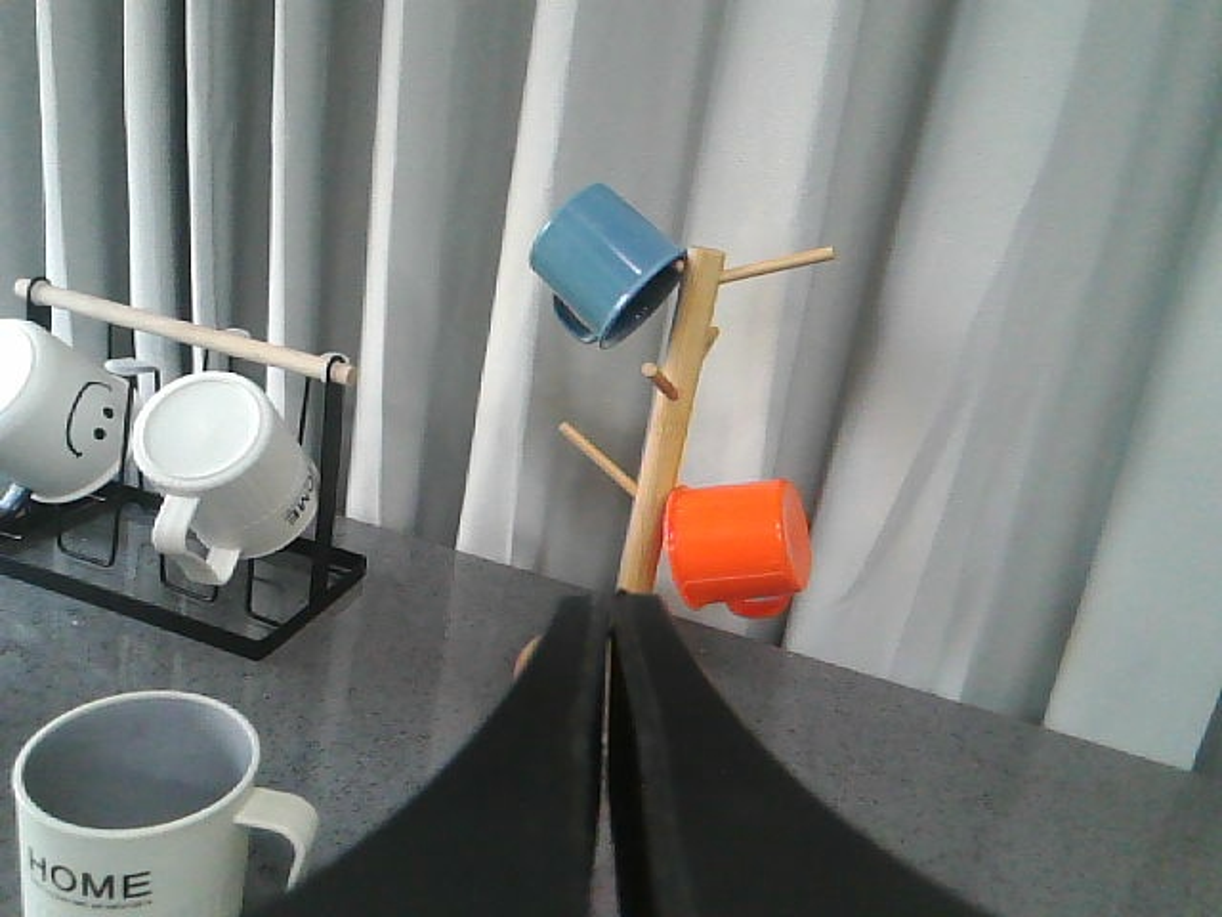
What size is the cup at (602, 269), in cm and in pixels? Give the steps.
Physical size ≈ 8.0 cm
Endpoints: (548, 222), (651, 313)
Size in pixels = √((651 - 548)² + (313 - 222)²) = 137 px
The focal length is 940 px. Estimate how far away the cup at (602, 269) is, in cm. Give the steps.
Distance = focal length × physical size / size in pixels = 940 × 8.0 / 137 = 54.9 cm
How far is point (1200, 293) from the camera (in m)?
0.57
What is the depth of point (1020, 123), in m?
0.56
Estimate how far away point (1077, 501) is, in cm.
63.9
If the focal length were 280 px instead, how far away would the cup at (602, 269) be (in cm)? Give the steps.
Distance = focal length × physical size / size in pixels = 280 × 8.0 / 137 = 16.4 cm
